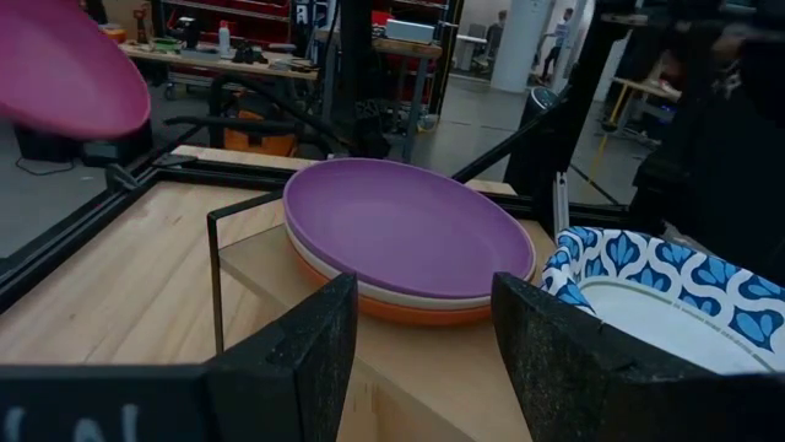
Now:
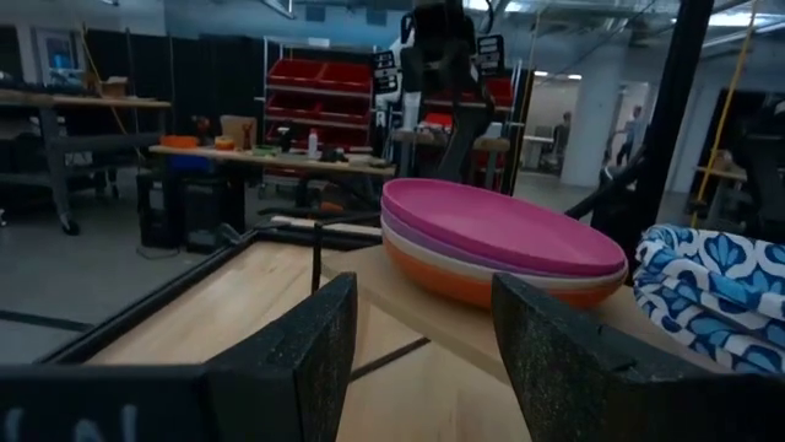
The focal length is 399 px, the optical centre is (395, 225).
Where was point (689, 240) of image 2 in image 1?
[594, 243]
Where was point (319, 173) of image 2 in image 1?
[234, 76]
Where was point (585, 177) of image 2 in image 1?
[514, 82]
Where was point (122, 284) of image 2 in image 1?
[6, 206]
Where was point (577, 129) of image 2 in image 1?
[509, 32]
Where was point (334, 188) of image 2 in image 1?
[252, 95]
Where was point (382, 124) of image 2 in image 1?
[303, 20]
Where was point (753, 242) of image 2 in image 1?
[648, 240]
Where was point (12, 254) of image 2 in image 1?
out of view
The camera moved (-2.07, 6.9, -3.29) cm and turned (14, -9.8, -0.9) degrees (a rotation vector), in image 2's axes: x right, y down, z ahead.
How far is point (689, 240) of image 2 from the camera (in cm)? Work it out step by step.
In image 1: (594, 243)
Lens distortion: small
Without the rotation = (594, 243) rotated by (-14, 9.8, 0.9) degrees = (700, 356)
Disparity in y = 356 - 240 = 116 px
Pixels from centre = 356 - 225 = 131 px
Depth = (focal length × move down - pixels from centre × move ahead) / disparity = (399 × 6.9 - 131 × (-3.29)) / 116 = (2753.1 - (-430.99)) / 116 = 3184.09 / 116 = 27.4 cm
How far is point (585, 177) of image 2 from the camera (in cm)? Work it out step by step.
In image 1: (514, 82)
Lens distortion: small
Without the rotation = (514, 82) rotated by (-14, 9.8, 0.9) degrees = (586, 182)
Disparity in y = 182 - 177 = 5 px, too small to triangulate
Depth ≈ 516.7 cm
